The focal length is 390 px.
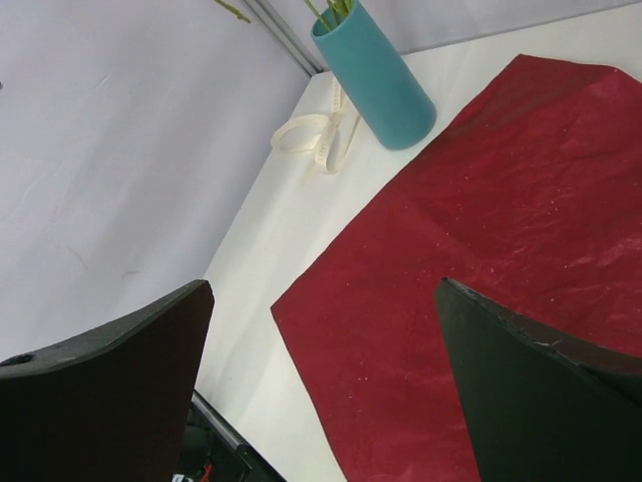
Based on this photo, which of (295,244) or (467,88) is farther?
(295,244)

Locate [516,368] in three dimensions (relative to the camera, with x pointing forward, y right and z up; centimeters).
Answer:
(8.8, 4.3, -2.8)

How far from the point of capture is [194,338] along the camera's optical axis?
0.13 meters

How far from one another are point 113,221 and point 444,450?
65.5cm

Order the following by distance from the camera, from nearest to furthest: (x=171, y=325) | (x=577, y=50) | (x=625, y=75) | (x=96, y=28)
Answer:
(x=171, y=325)
(x=625, y=75)
(x=577, y=50)
(x=96, y=28)

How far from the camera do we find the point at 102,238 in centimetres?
71.0

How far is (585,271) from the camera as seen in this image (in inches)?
14.64

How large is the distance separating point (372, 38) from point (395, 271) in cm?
29.6

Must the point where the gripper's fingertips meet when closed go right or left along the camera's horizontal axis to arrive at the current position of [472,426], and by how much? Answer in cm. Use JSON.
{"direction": "right", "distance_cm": 4.4}

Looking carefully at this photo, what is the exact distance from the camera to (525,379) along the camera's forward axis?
0.274ft

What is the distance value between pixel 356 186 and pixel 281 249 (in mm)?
173

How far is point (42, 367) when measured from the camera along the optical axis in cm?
7.0

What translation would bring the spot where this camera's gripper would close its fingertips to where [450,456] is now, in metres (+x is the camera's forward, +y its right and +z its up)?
(0.224, 0.122, -0.188)

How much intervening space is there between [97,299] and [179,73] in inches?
17.84

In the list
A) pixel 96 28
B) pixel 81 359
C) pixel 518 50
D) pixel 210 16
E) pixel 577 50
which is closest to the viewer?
pixel 81 359

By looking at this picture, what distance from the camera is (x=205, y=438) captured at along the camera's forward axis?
0.55 m

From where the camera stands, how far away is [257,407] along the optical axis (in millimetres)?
560

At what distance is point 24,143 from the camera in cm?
61.3

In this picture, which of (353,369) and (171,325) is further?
(353,369)

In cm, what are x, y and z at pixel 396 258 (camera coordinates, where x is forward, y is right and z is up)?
(52.3, 9.5, -2.0)

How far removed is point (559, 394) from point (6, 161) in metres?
0.77

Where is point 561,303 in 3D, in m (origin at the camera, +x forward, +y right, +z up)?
(0.373, 0.226, -0.058)

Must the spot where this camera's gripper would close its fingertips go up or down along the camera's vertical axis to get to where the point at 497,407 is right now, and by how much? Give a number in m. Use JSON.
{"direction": "down", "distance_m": 0.024}

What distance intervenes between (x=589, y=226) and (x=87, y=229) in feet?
2.46

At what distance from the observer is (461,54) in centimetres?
62.6

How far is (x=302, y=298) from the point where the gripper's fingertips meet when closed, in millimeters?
458

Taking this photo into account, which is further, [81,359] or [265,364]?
[265,364]
